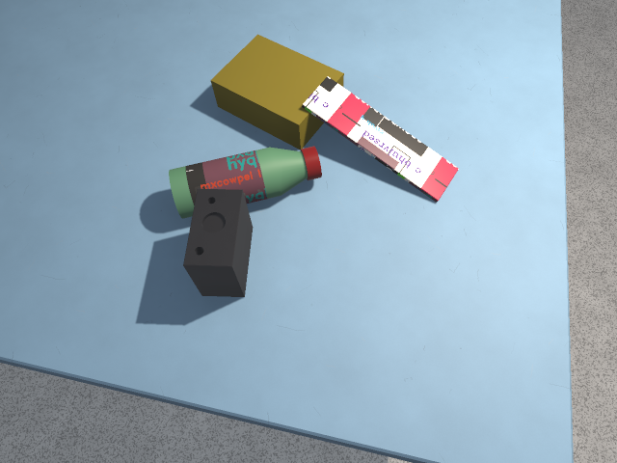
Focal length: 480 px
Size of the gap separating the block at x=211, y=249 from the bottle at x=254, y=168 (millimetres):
5
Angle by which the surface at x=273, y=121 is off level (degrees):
90
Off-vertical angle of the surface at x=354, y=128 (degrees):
75
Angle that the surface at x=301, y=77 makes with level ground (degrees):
0
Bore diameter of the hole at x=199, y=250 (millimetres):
7
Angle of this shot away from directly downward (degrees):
29
